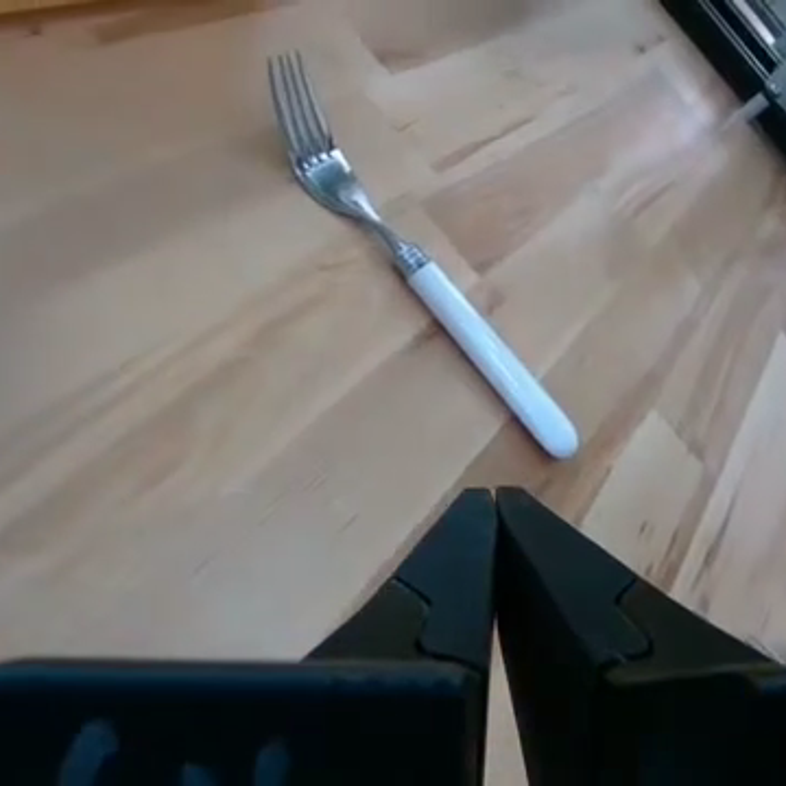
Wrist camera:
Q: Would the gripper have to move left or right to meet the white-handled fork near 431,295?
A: Left, I think.
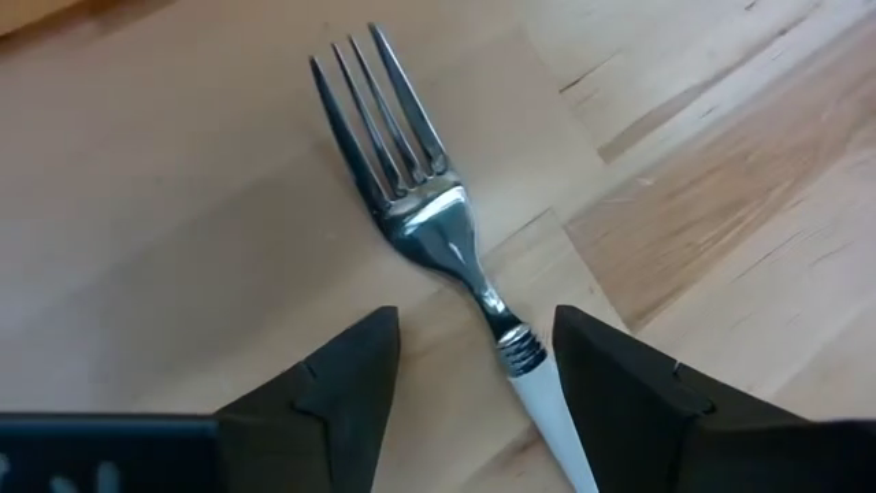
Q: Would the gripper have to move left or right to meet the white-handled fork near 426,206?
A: Left, I think.
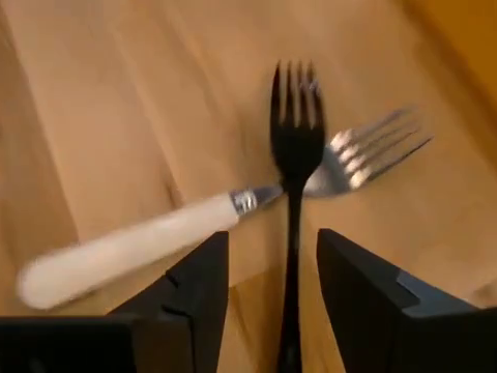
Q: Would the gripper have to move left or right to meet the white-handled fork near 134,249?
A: Left, I think.
